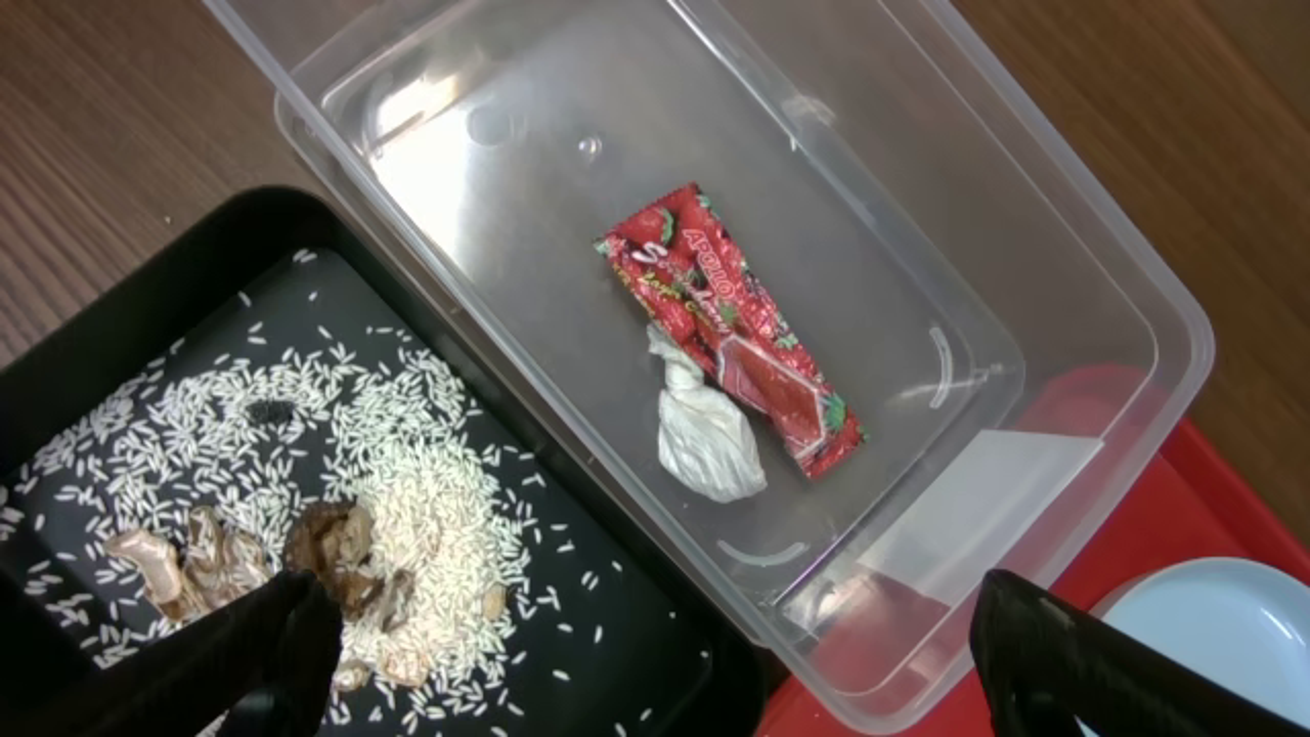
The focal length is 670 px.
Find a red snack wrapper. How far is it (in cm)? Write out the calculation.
Pixel: (670, 248)
Edge pixels: (642, 211), (836, 462)
Size in pixels = sqrt((836 - 642)^2 + (462 - 211)^2) = 317 px
Actual size: about 13.4 cm
Distance = focal length * actual size / size in pixels = 670 * 13.4 / 317 = 28.3 cm
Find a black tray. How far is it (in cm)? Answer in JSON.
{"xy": [670, 666], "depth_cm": 27.6}
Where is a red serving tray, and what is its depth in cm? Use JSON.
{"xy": [1190, 514], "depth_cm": 32.9}
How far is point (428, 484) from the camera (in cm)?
26.7
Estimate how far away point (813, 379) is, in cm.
28.0
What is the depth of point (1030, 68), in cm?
35.2
